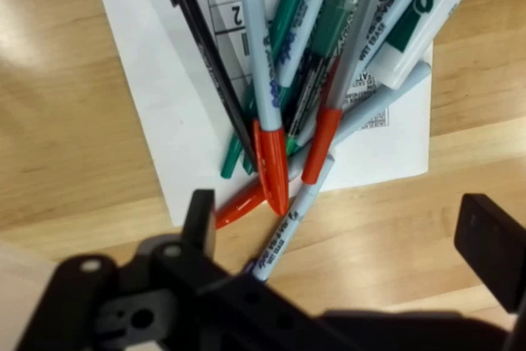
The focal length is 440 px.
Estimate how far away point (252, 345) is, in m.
0.081
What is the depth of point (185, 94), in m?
0.219
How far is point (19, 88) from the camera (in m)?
0.207
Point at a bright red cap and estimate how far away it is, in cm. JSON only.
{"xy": [330, 115], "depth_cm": 21.8}
